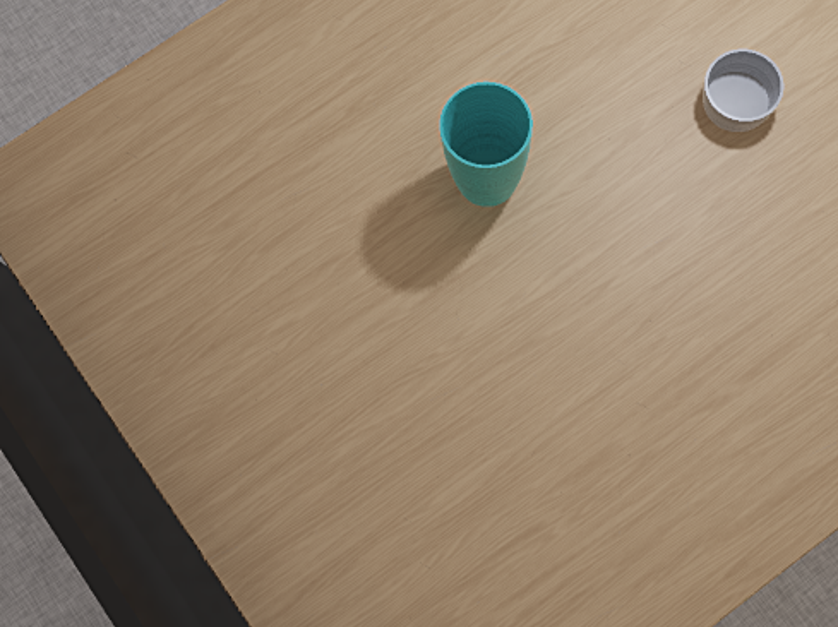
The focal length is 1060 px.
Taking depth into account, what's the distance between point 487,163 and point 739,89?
28 cm

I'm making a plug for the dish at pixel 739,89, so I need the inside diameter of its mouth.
8 cm

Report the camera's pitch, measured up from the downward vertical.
17°

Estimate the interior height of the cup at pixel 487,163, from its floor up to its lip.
12 cm

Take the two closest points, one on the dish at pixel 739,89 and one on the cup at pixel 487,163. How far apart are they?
20 cm

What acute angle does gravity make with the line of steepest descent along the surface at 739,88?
90°

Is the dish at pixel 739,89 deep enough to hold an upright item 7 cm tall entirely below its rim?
No

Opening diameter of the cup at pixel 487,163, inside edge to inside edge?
8 cm

